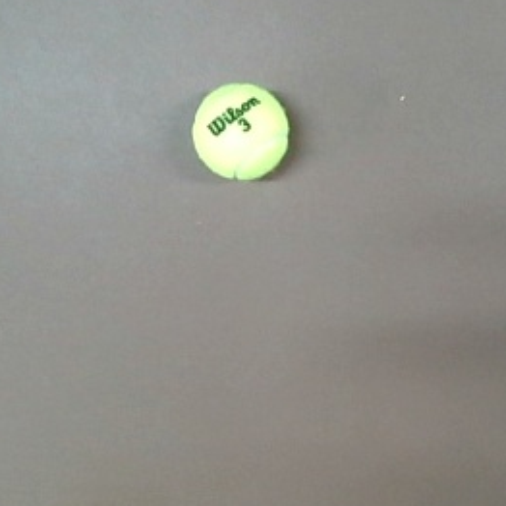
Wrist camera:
Determine the physical width of the tennis ball located at (240, 128). Answer: 66 mm
